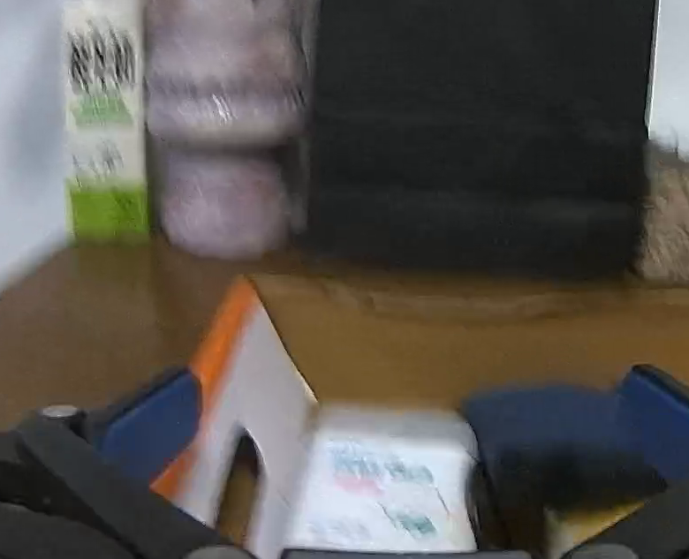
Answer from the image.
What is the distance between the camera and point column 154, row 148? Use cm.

Approximately 55.0 cm.

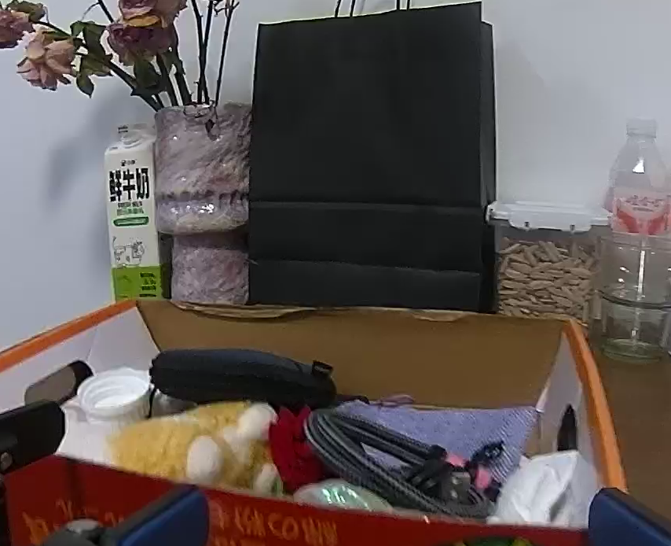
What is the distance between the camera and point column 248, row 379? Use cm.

Approximately 29.4 cm.

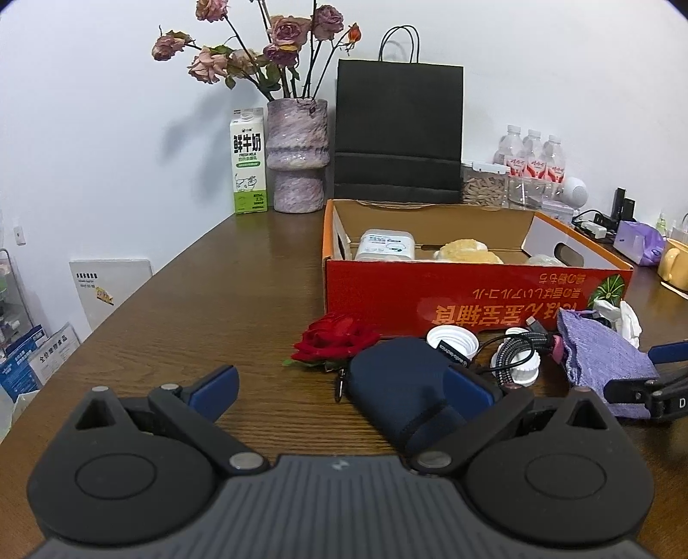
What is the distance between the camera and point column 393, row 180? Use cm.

Approximately 62.3 cm.

